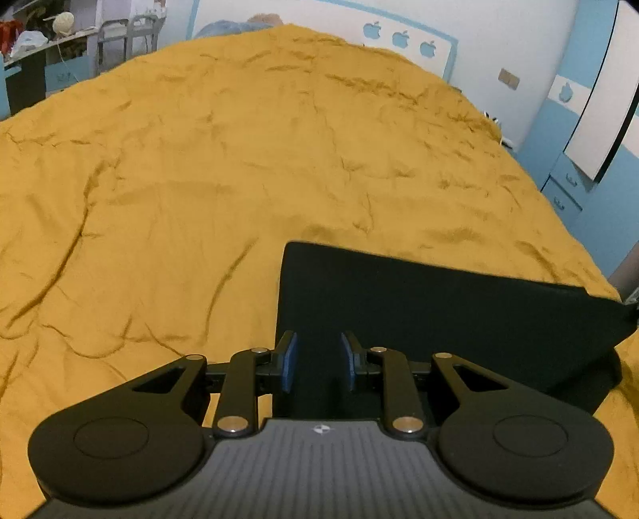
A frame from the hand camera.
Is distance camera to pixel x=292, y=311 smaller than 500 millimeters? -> Yes
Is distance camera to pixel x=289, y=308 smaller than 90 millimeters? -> No
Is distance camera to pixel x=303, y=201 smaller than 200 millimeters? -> No
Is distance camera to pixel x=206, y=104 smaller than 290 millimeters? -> No
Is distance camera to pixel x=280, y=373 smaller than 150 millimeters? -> Yes
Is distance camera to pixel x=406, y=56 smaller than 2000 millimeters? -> Yes
